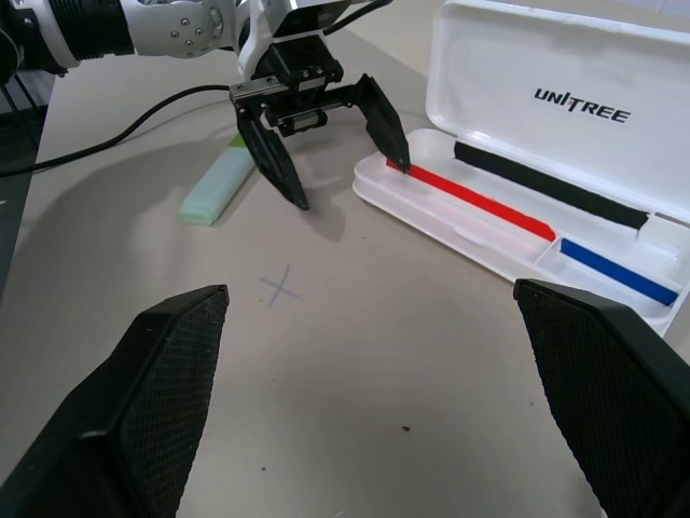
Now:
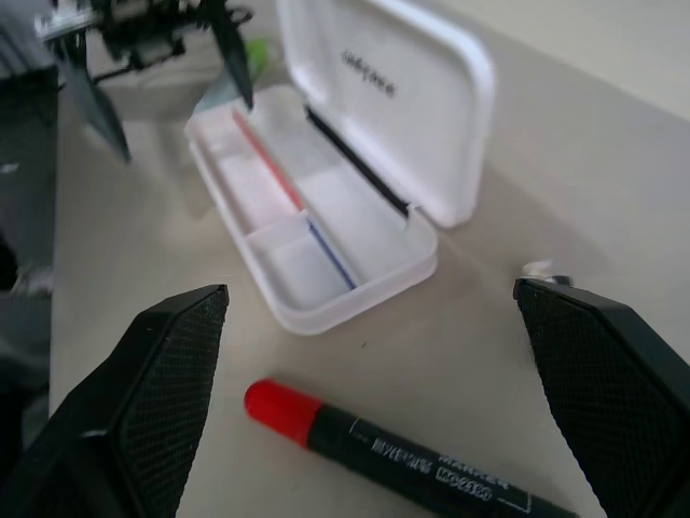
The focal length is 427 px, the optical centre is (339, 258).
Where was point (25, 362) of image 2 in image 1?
out of view
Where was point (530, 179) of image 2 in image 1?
hidden
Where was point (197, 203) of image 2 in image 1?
hidden
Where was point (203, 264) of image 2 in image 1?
hidden
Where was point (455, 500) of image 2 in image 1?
out of view
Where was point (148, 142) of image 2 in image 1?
[132, 241]
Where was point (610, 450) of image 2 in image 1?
on the gripper
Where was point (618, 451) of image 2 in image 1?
on the gripper
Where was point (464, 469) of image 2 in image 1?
out of view
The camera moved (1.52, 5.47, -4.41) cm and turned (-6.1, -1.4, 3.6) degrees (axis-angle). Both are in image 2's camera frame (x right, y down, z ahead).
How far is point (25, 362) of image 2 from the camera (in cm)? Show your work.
Match in image 1: out of view, so can't triangulate
Depth by eye ≈ 34.8 cm
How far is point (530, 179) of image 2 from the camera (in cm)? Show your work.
Match in image 1: hidden, so can't triangulate
Depth by eye ≈ 23.1 cm
